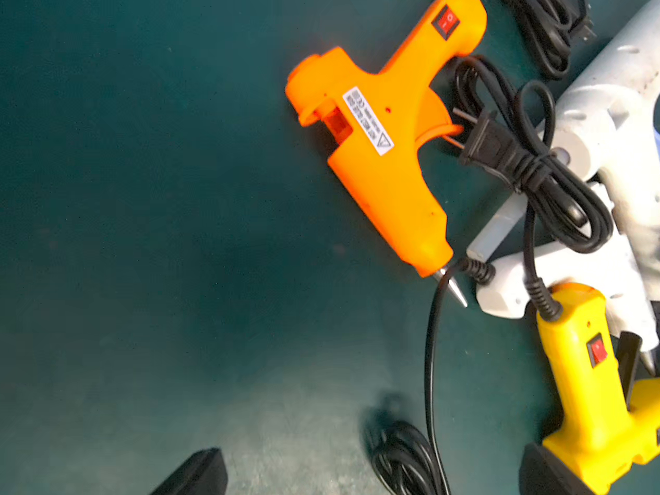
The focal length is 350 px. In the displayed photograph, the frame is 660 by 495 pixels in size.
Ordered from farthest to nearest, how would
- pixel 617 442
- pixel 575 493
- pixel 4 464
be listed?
pixel 617 442, pixel 4 464, pixel 575 493

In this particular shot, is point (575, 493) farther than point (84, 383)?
No

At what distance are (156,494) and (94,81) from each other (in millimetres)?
131

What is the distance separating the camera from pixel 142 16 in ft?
0.47

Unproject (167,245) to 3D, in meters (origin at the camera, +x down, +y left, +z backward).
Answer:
(-0.001, 0.060, -0.144)

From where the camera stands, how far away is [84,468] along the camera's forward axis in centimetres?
13.6

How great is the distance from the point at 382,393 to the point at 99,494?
11.0 centimetres

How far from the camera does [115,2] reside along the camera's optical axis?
0.14 m

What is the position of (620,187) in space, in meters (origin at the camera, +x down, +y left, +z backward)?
(-0.031, -0.162, -0.173)

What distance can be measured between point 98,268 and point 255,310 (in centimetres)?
5.6

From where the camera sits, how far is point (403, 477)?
0.15 m

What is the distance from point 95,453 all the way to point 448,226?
16.7 cm

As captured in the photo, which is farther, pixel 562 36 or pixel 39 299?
pixel 562 36

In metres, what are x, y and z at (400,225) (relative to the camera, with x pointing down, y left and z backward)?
(-0.009, -0.031, -0.145)

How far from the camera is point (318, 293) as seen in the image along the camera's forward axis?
0.514 ft

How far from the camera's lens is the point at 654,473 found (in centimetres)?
20.5

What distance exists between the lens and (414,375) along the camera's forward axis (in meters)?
0.17

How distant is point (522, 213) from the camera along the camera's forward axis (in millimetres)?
162

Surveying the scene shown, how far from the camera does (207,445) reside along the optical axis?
0.14 meters

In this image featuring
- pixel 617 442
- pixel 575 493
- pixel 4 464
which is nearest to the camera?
pixel 575 493

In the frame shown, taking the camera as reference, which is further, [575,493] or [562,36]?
[562,36]

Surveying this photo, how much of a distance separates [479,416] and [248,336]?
124mm
